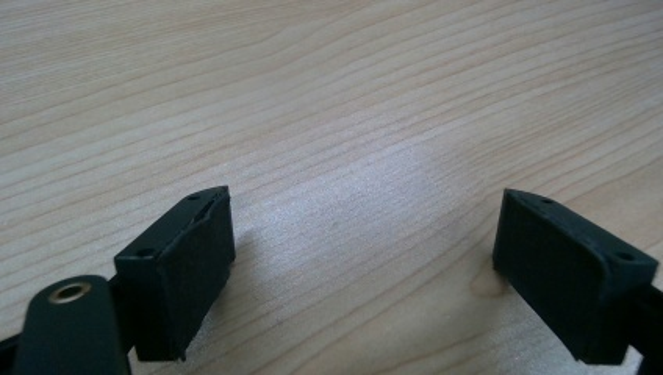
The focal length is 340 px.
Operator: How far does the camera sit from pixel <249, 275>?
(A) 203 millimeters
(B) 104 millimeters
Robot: (B)
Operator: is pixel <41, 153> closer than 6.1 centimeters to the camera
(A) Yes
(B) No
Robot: (B)
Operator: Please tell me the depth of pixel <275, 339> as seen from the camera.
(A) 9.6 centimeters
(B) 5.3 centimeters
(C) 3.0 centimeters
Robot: (A)
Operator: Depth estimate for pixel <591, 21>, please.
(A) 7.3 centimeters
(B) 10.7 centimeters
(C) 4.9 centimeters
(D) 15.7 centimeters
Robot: (D)
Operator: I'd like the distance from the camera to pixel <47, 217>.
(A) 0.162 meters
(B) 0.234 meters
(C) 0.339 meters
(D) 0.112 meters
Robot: (D)
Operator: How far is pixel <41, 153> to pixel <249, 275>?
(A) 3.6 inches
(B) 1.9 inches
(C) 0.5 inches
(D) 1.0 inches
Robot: (A)
